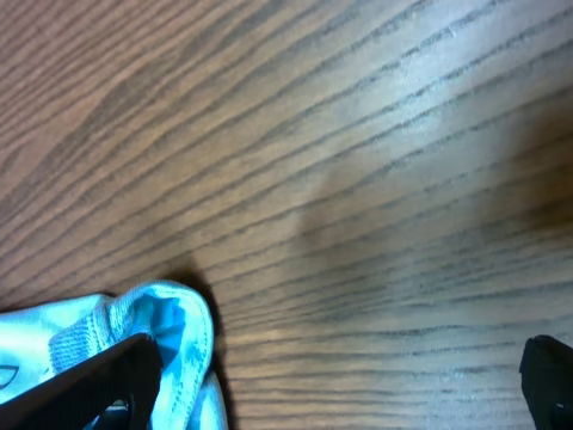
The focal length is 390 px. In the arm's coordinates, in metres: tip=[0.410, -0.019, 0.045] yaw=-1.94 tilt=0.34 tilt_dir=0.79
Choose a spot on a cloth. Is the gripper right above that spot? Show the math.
Cloth: pixel (26, 344)
Going straight down, the gripper lands at: (385, 269)
Offset right in the picture ≈ -0.191 m
Offset up in the picture ≈ -0.068 m
Picture right, in the arm's axes = (cos(yaw), sin(yaw)) = (cos(-1.94), sin(-1.94)) = (-0.361, -0.933)
Picture up, in the arm's axes = (-sin(yaw), cos(yaw)) = (0.933, -0.361)
Move = offset right · picture right + offset up · picture up = -0.191 · (-0.361, -0.933) + (-0.068) · (0.933, -0.361) = (0.006, 0.203) m
New position = tip + move = (0.410, -0.019) + (0.006, 0.203) = (0.416, 0.184) m
Length of the move = √(0.006² + 0.203²) = 0.203 m
Lined up (within 0.02 m)? 0.203 ≥ 0.02, so no
